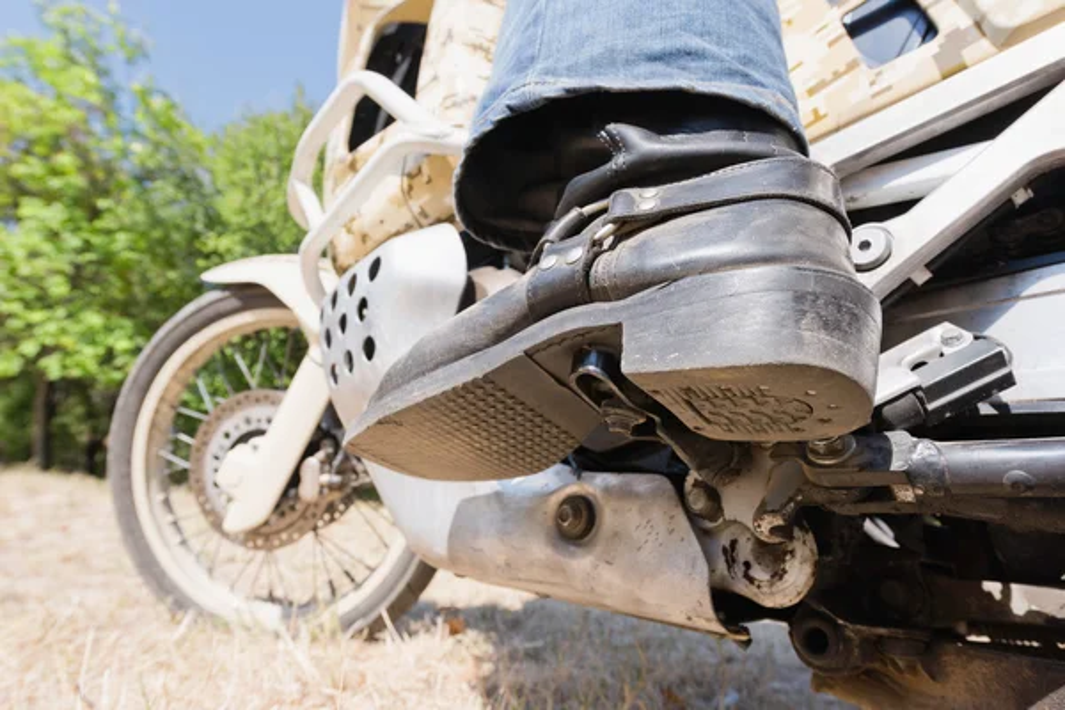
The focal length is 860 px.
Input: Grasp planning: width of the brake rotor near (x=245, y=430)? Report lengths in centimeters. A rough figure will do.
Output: 28 centimeters
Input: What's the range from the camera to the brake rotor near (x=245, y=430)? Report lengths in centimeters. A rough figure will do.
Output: 158 centimeters
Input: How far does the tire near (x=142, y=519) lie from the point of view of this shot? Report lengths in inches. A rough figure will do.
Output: 62 inches
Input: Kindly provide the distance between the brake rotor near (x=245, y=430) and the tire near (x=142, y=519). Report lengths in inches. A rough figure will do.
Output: 10 inches
